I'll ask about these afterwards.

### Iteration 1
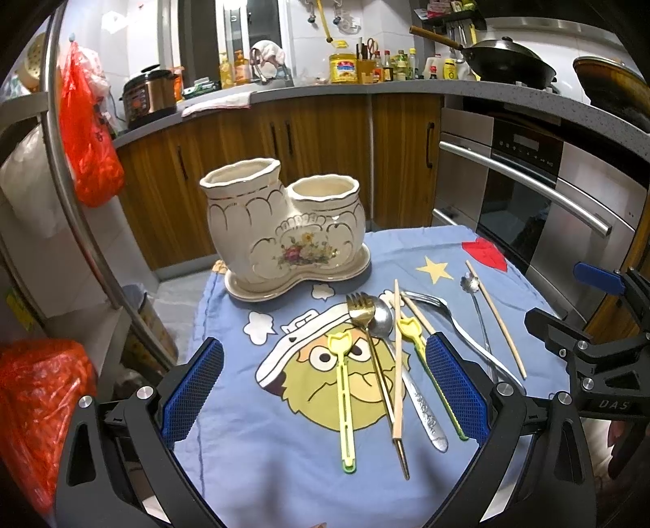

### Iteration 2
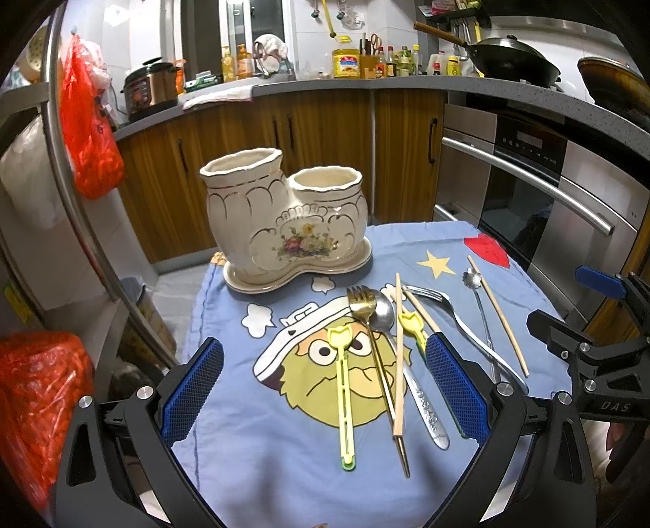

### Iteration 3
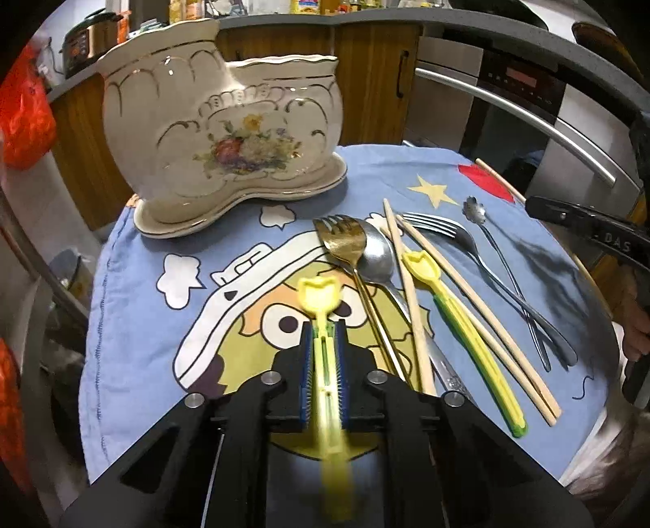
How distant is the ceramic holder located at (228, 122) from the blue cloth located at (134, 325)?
approx. 137mm
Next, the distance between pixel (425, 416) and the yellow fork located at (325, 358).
approx. 58mm
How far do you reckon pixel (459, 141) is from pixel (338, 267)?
approx. 520mm
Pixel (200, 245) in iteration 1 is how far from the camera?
approx. 1108mm
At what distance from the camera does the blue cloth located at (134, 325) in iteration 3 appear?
approx. 120mm
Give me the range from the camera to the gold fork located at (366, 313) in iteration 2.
approx. 245mm
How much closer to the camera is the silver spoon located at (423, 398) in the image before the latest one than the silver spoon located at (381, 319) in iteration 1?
71mm
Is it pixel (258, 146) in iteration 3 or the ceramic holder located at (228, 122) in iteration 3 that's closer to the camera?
the ceramic holder located at (228, 122) in iteration 3
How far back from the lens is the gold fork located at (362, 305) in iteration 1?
approx. 261mm
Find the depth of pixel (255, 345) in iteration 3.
approx. 123mm
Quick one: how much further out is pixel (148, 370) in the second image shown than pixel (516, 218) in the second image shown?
approx. 135mm
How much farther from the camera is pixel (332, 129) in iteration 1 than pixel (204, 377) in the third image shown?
855mm
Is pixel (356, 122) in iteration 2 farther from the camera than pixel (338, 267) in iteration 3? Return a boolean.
true
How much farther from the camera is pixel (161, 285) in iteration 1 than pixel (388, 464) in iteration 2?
1007mm
